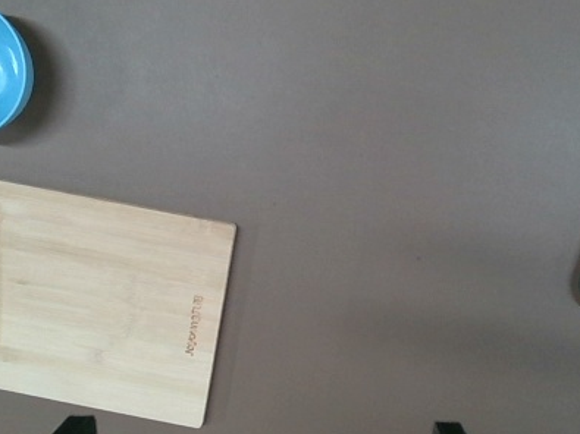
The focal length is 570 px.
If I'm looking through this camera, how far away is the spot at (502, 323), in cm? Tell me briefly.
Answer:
Depth: 62.5 cm.
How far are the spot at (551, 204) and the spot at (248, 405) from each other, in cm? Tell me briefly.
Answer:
40.5 cm or so.
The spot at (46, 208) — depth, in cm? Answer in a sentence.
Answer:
The depth is 61.9 cm.
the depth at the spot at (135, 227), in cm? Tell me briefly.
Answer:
Looks like 61.7 cm.
